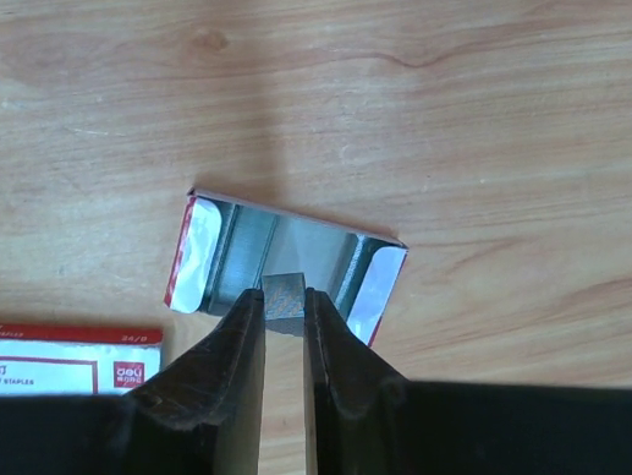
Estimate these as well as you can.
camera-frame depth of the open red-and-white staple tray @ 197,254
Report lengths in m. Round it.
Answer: around 0.16m
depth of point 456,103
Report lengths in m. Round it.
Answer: around 0.16m
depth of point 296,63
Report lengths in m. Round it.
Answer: around 0.15m
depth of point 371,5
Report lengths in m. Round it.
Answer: around 0.15m
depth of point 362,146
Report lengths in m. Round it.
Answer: around 0.16m
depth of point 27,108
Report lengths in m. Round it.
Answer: around 0.15m
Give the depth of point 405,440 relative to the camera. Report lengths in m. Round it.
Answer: around 0.03m
